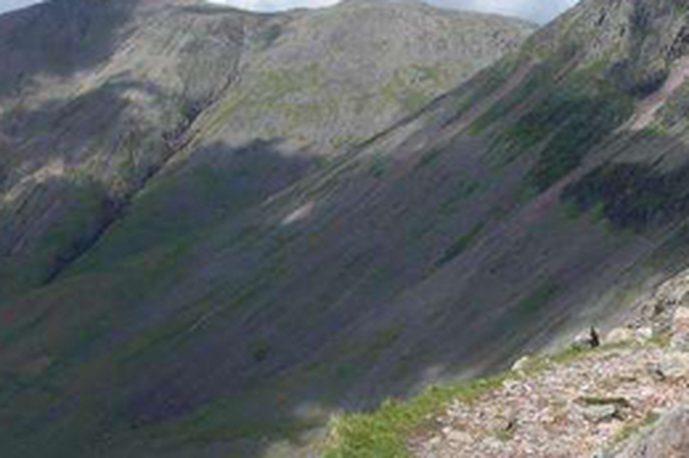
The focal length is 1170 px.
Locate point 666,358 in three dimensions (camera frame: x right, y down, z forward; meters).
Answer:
(7.89, 3.21, 29.41)

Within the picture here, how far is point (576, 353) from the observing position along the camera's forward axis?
3380cm

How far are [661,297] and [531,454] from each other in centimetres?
5257

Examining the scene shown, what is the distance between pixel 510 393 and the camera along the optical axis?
1185 inches

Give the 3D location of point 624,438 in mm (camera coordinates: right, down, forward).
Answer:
(4949, 3736, 21178)

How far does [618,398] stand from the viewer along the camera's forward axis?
2728 centimetres

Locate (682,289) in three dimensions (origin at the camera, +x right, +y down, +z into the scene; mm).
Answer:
(20673, 3776, 73550)

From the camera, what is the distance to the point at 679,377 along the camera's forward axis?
89.9ft

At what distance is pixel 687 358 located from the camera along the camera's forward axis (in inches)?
1120

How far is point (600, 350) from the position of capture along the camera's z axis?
32705mm

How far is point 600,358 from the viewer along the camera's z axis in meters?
31.7

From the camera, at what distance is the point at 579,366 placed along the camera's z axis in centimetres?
3137

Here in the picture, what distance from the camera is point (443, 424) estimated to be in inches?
1116
